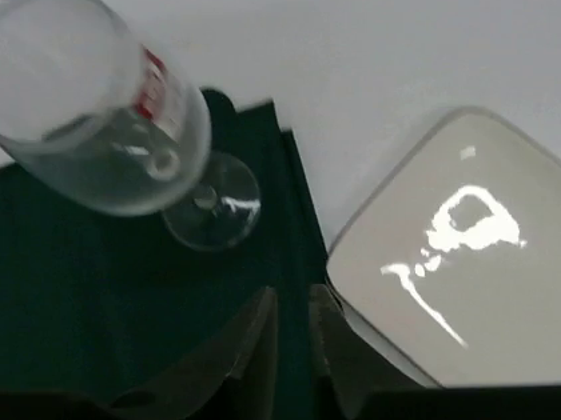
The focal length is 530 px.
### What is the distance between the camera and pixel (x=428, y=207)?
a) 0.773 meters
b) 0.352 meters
b)

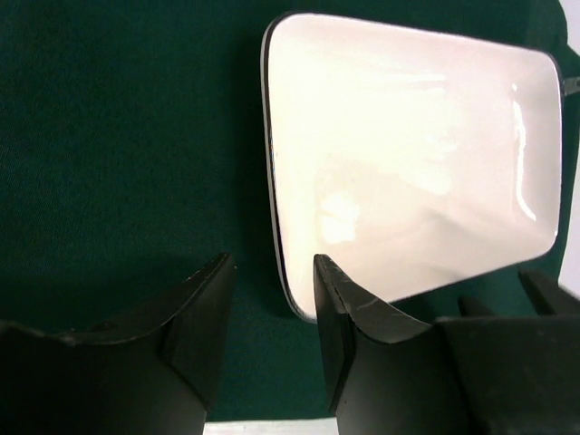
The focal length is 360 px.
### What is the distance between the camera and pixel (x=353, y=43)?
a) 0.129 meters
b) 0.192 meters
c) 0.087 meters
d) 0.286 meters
b)

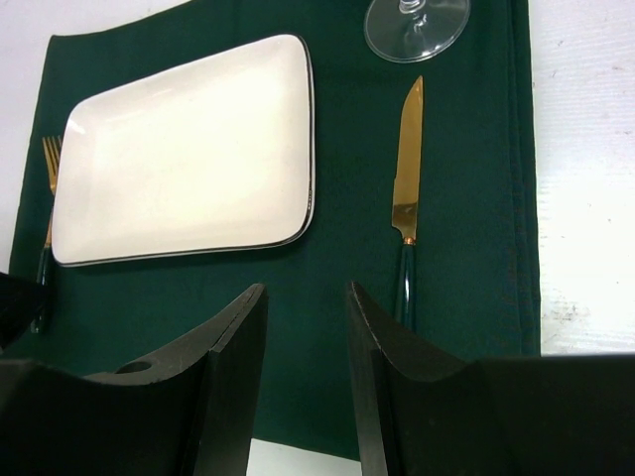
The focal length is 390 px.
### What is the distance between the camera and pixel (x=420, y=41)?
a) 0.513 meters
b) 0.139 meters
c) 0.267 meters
c)

